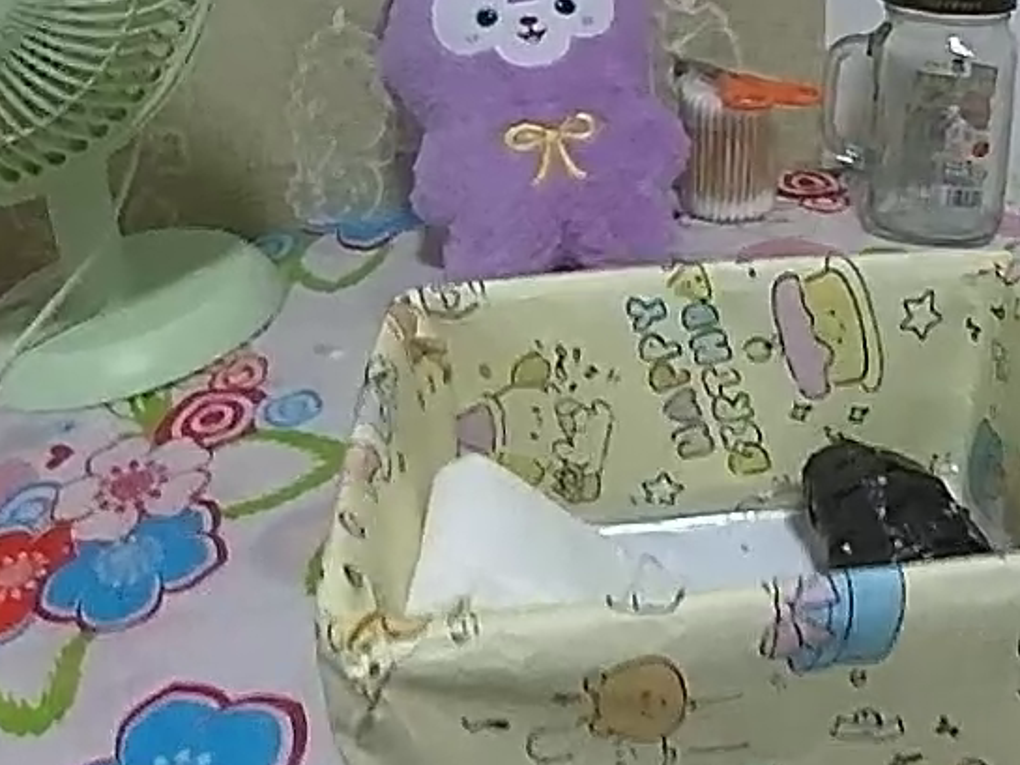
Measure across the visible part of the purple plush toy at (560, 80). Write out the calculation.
Real span: about 12.8 cm
Opposite edges: (403, 118), (654, 58)
Apparent span = sqrt((654 - 403)^2 + (118 - 58)^2) = 258 px
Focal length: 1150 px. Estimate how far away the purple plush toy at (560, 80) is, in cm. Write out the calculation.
Depth = focal length * real span / apparent span = 1150 * 12.8 / 258 = 57.1 cm
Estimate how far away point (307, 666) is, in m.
0.339
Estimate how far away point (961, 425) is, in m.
0.368
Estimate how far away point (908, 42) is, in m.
0.540
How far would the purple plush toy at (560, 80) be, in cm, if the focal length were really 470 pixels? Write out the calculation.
Depth = focal length * real span / apparent span = 470 * 12.8 / 258 = 23.3 cm
